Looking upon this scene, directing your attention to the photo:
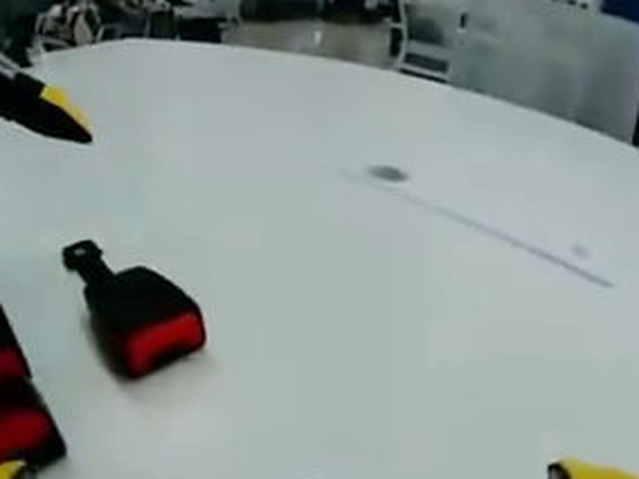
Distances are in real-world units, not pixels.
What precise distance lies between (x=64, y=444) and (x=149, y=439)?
0.04 meters

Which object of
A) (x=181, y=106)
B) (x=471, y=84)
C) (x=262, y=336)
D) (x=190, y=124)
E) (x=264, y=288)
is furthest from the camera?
(x=471, y=84)

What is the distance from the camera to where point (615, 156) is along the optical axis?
69.5 cm

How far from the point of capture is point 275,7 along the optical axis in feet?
18.92

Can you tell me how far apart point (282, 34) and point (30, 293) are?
5.76 m

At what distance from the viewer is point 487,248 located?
0.38 metres

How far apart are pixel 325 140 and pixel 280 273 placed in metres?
0.30

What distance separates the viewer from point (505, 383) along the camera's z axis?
246mm

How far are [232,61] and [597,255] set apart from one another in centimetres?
95.6

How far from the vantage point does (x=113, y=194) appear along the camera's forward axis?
0.42m

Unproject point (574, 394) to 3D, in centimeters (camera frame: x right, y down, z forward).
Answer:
(15.2, 8.8, 23.8)

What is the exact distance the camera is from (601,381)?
9.76 inches

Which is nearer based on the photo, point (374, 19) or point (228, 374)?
point (228, 374)

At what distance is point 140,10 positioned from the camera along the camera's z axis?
504.6 cm

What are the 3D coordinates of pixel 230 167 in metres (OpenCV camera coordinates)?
(-0.092, -0.076, 0.486)

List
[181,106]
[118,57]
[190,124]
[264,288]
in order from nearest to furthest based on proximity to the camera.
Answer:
[264,288] < [190,124] < [181,106] < [118,57]

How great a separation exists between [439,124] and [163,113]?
42.0 centimetres

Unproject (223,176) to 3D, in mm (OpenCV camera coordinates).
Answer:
(-94, -63, 463)

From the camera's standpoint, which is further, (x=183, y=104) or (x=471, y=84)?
(x=471, y=84)

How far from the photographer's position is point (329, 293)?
0.31 metres

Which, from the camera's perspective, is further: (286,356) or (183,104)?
(183,104)

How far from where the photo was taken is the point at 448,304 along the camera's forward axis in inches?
12.07

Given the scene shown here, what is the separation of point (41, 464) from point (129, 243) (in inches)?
7.97
